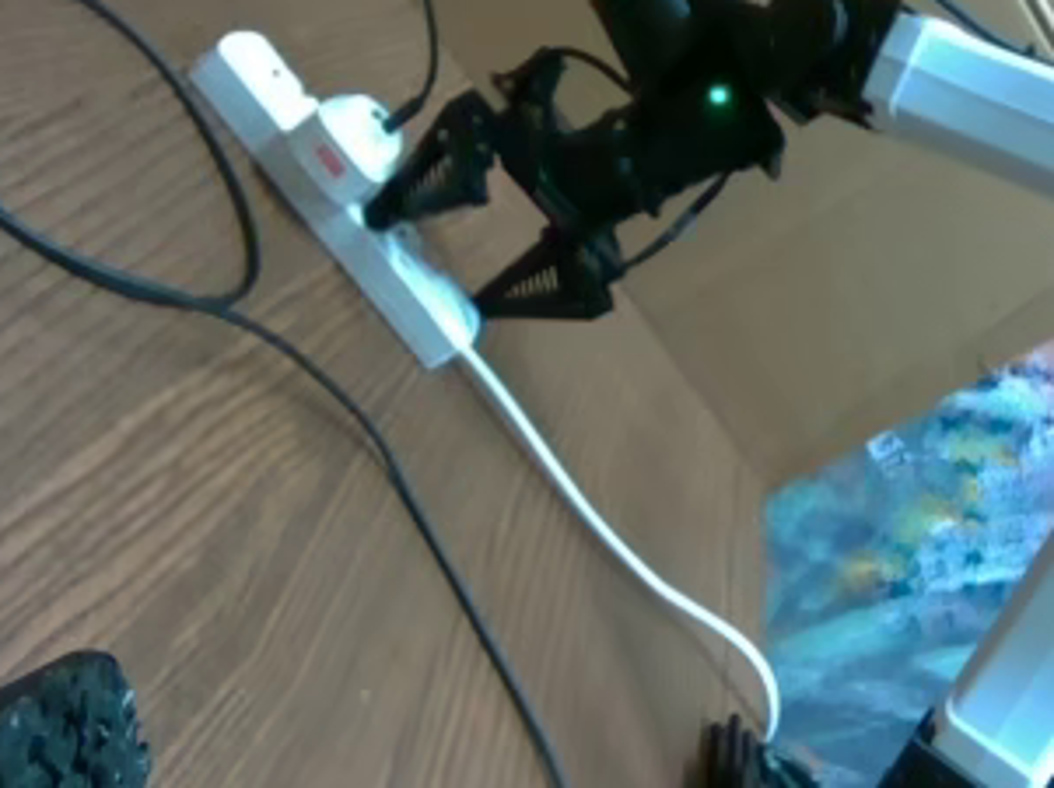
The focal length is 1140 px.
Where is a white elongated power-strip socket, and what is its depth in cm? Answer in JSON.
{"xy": [320, 141], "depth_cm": 57.7}
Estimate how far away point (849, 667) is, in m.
1.192
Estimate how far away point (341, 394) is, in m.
0.543
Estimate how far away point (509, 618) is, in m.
0.572
